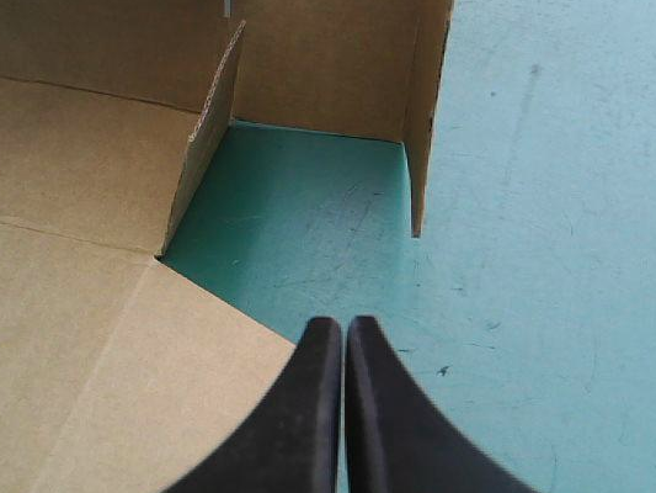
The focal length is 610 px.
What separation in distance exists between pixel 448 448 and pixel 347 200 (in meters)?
0.253

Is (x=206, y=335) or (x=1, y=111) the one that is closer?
(x=206, y=335)

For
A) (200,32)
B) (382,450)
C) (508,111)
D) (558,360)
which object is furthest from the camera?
(508,111)

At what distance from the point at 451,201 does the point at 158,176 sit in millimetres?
159

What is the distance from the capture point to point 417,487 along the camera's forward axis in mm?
68

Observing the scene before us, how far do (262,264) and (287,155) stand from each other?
7.2 cm

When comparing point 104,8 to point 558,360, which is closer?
point 558,360

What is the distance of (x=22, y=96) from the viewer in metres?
0.360

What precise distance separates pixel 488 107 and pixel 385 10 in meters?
0.108

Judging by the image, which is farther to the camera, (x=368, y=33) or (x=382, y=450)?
(x=368, y=33)

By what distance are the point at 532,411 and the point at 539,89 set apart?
0.204 metres

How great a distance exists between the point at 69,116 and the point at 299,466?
13.06 inches

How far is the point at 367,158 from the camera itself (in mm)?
342

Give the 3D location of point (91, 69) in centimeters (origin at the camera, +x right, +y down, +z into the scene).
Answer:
(-13.7, -10.3, 35.0)

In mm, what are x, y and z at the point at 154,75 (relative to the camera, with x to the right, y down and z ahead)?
(-100, -98, 345)

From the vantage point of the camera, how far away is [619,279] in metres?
0.301

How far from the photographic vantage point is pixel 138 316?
0.286 meters

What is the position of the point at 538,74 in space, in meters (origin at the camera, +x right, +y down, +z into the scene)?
(0.134, -0.109, 0.380)

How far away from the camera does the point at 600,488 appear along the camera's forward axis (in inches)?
9.86

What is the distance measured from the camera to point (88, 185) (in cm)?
32.6

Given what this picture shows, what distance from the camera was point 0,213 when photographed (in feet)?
1.033

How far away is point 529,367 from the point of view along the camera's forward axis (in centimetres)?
27.6

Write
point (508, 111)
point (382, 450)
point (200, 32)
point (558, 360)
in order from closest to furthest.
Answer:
point (382, 450) < point (558, 360) < point (200, 32) < point (508, 111)
